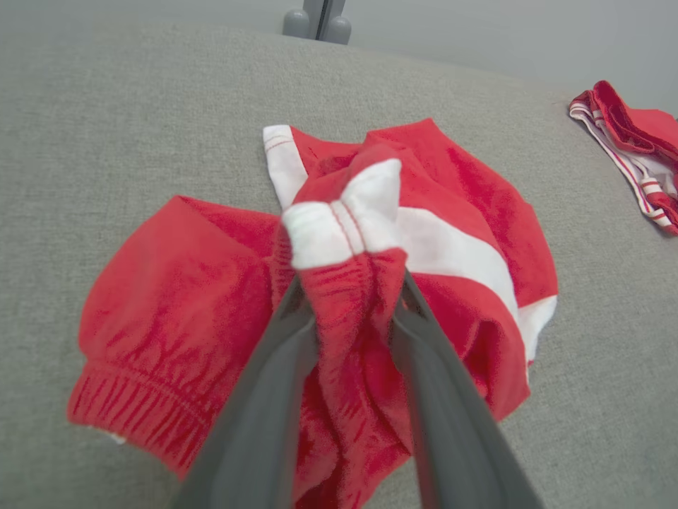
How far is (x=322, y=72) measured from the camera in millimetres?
274

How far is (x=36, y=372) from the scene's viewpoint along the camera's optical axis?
0.139 metres

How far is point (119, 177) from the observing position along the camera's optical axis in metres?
0.184

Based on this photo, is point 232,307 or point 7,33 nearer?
point 232,307

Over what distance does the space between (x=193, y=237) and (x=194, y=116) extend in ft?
0.388

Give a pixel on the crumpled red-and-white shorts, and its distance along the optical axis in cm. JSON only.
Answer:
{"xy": [174, 283], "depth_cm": 11.8}

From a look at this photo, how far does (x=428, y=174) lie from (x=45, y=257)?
7.03 inches

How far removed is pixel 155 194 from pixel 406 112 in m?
0.191

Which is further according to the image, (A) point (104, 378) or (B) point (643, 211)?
(B) point (643, 211)

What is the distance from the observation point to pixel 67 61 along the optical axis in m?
0.219

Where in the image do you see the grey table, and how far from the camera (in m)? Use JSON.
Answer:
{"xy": [19, 141], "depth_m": 0.182}

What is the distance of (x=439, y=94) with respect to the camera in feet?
0.989

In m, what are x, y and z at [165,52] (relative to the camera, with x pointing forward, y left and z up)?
(0.245, 0.122, 0.143)

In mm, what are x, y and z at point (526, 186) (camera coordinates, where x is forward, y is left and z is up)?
(262, -149, 54)

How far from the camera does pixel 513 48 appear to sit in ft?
2.025

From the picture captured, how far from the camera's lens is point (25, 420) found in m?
0.132

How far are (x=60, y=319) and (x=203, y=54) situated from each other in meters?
0.203

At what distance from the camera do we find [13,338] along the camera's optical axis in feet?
0.466

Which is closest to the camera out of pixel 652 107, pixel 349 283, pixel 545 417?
pixel 349 283
